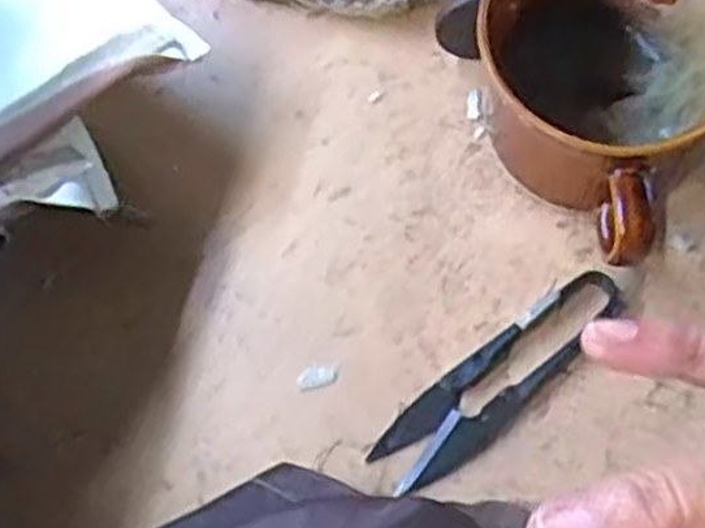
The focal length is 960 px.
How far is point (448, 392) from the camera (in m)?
0.318
